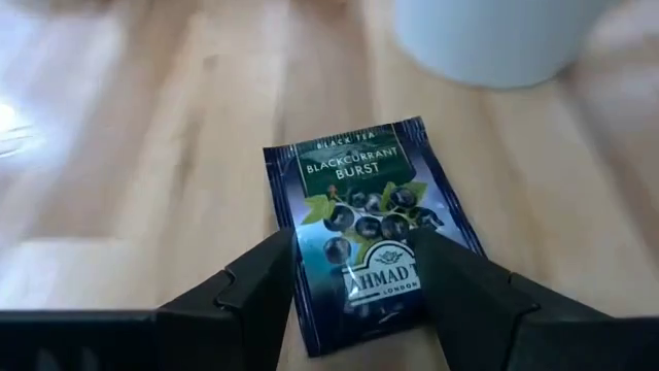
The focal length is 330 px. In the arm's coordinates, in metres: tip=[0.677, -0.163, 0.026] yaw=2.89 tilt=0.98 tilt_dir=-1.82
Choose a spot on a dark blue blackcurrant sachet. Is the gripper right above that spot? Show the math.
Dark blue blackcurrant sachet: at (372, 223)
Going straight down, the gripper lands at: (362, 246)
Error right in the image ≈ 0.003 m
Error up in the image ≈ 0.004 m
Image right, in the arm's axes = (cos(yaw), sin(yaw)) = (cos(2.89), sin(2.89)) = (-0.969, 0.249)
Image up, in the arm's axes = (-sin(yaw), cos(yaw)) = (-0.249, -0.969)
Move = error right × image right + error up × image up = 0.003 × (-0.969, 0.249) + 0.004 × (-0.249, -0.969) = (-0.004, -0.003) m
Goal = tip + move = (0.677, -0.163) + (-0.004, -0.003) = (0.673, -0.166) m
Distance to move = √((-0.004)² + (-0.003)²) = 0.005 m
Lined up (within 0.02 m)? 0.005 < 0.02, so yes
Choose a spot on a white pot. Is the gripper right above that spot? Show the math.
White pot: at (494, 37)
Going straight down, the gripper lands at: (362, 246)
Error right in the image ≈ 0.052 m
Error up in the image ≈ 0.071 m
Image right, in the arm's axes = (cos(yaw), sin(yaw)) = (cos(2.89), sin(2.89)) = (-0.969, 0.249)
Image up, in the arm's axes = (-sin(yaw), cos(yaw)) = (-0.249, -0.969)
Move = error right × image right + error up × image up = 0.052 × (-0.969, 0.249) + 0.071 × (-0.249, -0.969) = (-0.068, -0.056) m
Goal = tip + move = (0.677, -0.163) + (-0.068, -0.056) = (0.609, -0.219) m
Distance to move = √((-0.068)² + (-0.056)²) = 0.088 m
Lined up (within 0.02 m)? 0.088 ≥ 0.02, so no
